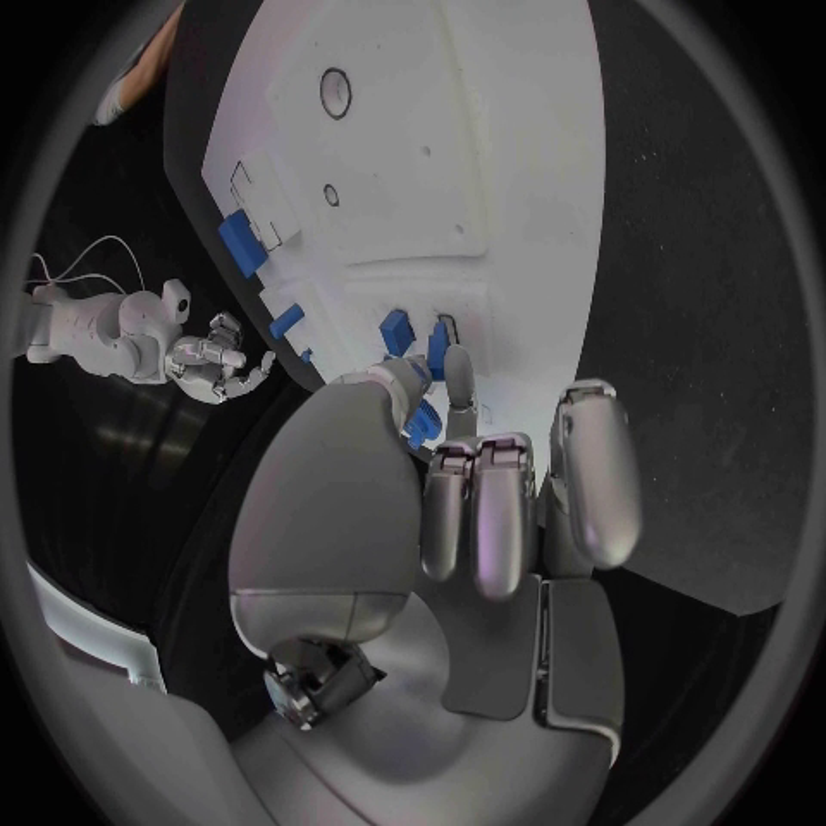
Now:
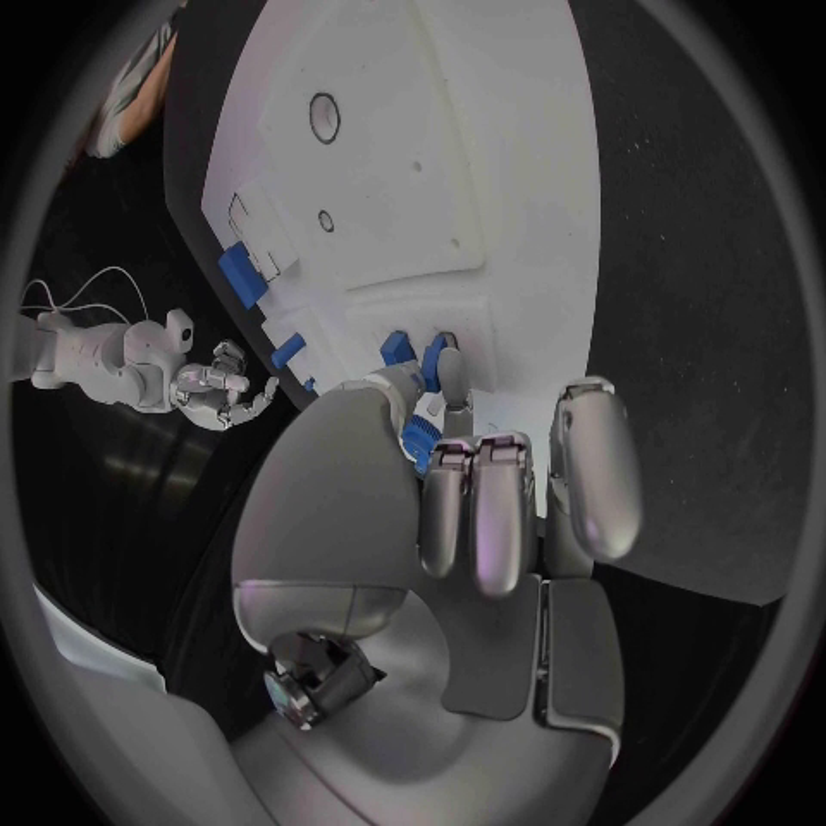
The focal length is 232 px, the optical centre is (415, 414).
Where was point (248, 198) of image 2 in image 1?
[252, 167]
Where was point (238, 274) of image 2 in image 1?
[238, 242]
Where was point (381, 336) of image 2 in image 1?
[380, 313]
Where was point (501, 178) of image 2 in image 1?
[509, 171]
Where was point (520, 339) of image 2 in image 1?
[517, 328]
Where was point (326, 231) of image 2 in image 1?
[330, 205]
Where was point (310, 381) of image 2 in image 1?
[307, 352]
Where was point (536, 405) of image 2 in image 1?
[528, 391]
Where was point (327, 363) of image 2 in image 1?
[325, 335]
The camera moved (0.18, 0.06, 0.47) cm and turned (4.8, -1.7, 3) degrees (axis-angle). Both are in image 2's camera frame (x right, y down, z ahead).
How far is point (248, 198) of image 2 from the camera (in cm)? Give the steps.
Match in image 1: (252, 167)
Lens distortion: too large to triangulate
Depth ~ 12.2 cm
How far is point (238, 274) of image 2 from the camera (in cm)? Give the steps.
Match in image 1: (238, 242)
Lens distortion: too large to triangulate
Depth ~ 19.6 cm
